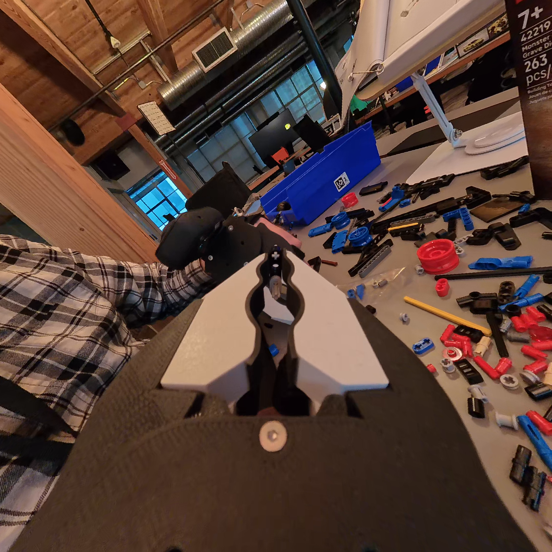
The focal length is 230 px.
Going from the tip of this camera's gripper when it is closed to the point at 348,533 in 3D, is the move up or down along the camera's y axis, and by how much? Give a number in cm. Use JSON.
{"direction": "down", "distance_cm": 5.7}

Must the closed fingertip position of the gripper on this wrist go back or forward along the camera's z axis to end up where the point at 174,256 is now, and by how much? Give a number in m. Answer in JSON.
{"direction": "forward", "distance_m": 0.022}

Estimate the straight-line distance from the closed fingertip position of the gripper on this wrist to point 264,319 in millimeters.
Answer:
215

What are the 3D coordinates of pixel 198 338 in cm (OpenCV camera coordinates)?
(-2.6, 2.1, 7.6)

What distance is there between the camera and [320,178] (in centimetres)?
54.4

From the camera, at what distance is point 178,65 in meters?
4.196

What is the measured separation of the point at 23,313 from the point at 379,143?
3.159 ft

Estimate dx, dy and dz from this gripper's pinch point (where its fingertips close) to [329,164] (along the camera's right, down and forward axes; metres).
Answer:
(0.123, -0.245, 0.388)

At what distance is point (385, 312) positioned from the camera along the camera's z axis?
0.742 feet

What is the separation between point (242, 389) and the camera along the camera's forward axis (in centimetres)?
7.2

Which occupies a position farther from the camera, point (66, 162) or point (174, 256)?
point (66, 162)

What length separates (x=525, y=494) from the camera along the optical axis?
10.1 centimetres

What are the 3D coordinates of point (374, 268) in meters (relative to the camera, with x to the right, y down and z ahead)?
(0.123, -0.009, 0.290)

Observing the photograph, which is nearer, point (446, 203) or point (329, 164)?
point (446, 203)

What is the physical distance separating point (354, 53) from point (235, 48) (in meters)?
4.914

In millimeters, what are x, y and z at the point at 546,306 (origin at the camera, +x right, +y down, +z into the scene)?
(172, 19, 147)

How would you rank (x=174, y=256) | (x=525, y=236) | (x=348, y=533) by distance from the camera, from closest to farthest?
1. (x=348, y=533)
2. (x=174, y=256)
3. (x=525, y=236)

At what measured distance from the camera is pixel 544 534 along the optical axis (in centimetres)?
9.3

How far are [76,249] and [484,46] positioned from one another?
219.5cm

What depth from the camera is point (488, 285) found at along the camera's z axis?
18.6cm

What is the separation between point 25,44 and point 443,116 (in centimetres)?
449.6

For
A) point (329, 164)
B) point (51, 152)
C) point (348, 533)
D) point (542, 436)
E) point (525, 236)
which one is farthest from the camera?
point (51, 152)

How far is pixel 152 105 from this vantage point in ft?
8.050

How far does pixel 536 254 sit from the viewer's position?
0.182 meters

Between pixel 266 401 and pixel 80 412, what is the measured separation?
0.543 feet

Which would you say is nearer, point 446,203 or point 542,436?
point 542,436

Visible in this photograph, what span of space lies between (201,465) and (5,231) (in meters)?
5.154
